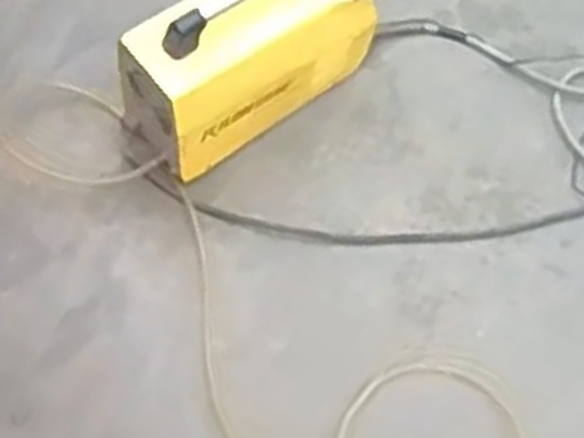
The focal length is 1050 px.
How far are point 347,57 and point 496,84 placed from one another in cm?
32.0

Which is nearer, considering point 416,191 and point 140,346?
point 140,346

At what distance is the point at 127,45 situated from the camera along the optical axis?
1515 mm

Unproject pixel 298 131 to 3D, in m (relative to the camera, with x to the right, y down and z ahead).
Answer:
(0.011, -0.144, 1.739)

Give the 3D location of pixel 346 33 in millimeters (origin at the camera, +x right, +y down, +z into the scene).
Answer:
(85, -288, 1625)

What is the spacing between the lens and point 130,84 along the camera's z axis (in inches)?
63.26

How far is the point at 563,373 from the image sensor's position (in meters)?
1.622

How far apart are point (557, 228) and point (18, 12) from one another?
3.291ft

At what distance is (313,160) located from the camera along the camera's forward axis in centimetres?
171.7

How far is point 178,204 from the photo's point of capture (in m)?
1.662

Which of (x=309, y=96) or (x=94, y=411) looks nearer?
(x=94, y=411)

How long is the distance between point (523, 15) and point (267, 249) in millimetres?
679

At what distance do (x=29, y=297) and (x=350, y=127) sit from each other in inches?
23.21

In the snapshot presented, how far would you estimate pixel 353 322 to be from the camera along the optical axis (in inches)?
62.86

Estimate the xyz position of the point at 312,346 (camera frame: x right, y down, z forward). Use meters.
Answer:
(0.029, 0.185, 1.562)

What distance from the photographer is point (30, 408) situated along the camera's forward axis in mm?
1525

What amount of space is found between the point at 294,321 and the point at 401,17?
24.96 inches

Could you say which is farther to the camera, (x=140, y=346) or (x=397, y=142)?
(x=397, y=142)

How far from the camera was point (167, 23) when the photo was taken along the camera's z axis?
1501 millimetres

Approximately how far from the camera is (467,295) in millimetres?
1648

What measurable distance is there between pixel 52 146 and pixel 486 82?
2.472ft
